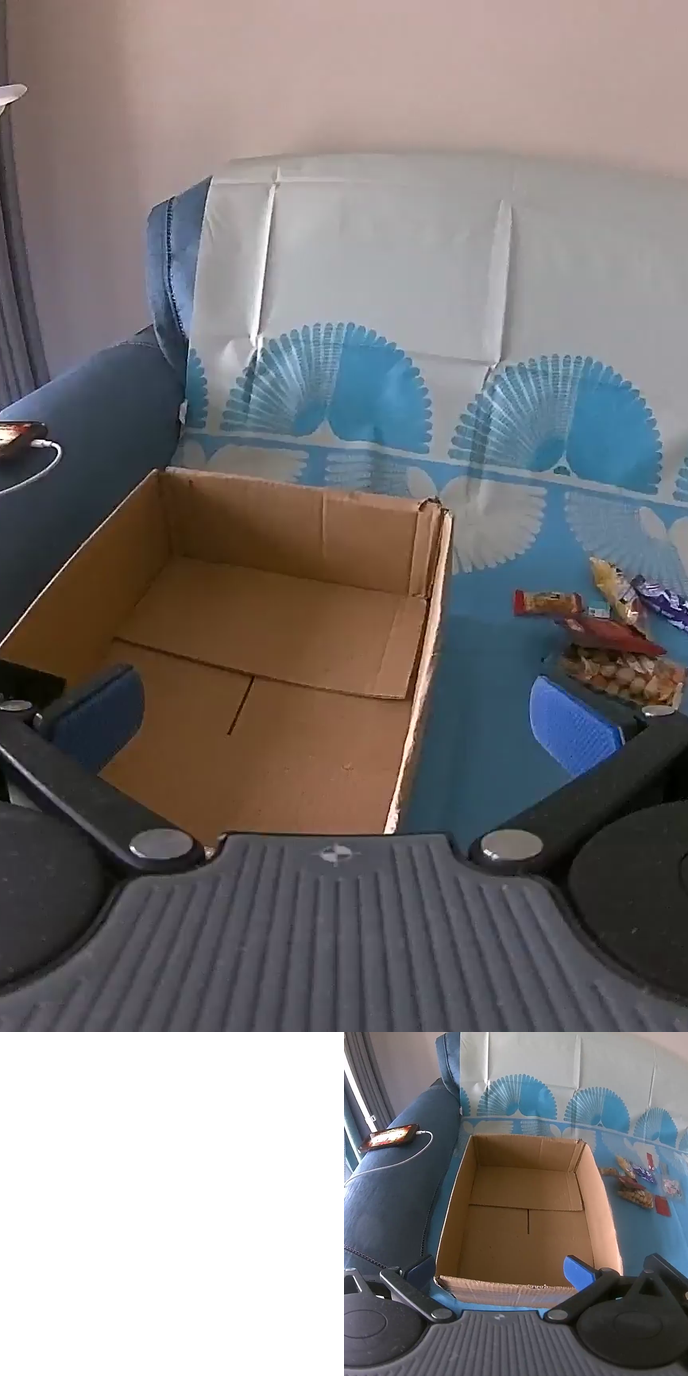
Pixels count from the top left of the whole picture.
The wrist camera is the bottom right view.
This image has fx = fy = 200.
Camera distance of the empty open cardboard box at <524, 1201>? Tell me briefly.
Estimated at 45.4 cm.
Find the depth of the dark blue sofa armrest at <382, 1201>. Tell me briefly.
It's 29.8 cm away.
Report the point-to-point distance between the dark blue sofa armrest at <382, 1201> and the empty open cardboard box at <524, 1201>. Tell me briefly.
It's about 30.5 cm.
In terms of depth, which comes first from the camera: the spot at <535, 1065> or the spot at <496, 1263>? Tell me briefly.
The spot at <496, 1263> is closer.
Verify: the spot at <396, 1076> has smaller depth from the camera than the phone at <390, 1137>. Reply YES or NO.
NO
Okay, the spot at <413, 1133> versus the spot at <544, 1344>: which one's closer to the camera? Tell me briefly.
It looks like the spot at <544, 1344> is nearer.
